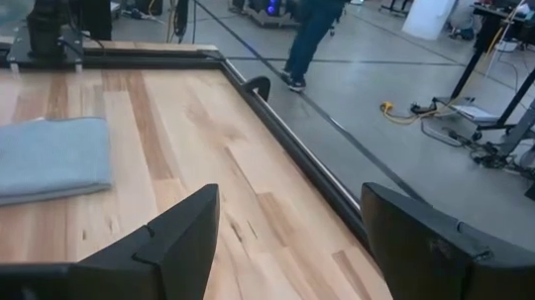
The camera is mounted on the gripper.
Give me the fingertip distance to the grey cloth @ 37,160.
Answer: 40.7 cm
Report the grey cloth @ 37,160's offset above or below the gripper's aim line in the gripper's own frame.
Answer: down by 10.9 cm
